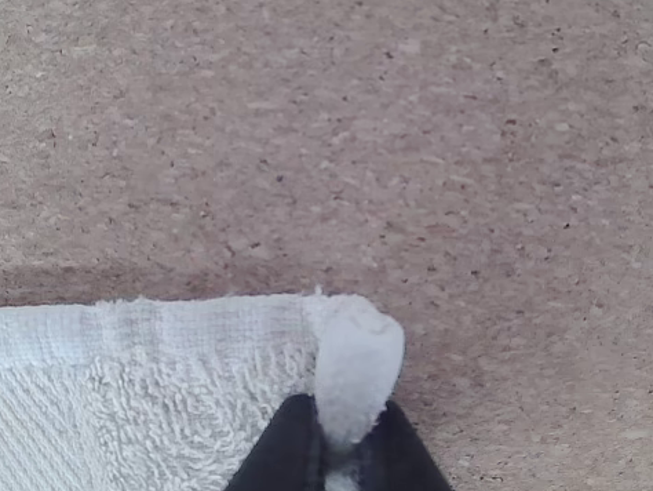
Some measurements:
estimated depth of the surface at (109, 475) (inches)	4.2
the surface at (569, 437) depth from viewpoint (inches)	4.0
lens-to-surface at (562, 191) distance (inches)	3.9
the surface at (237, 323) observed depth (inches)	4.0
